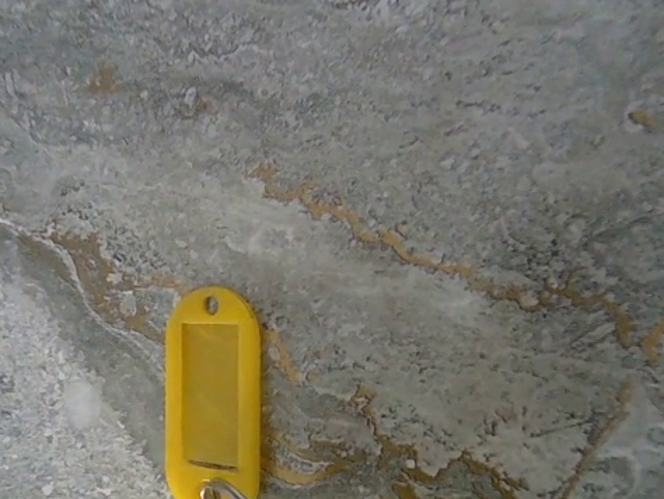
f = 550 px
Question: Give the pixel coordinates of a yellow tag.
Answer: (x=213, y=404)

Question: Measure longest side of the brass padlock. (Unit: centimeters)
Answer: no brass padlock in view

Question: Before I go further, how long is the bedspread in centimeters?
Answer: not in this picture

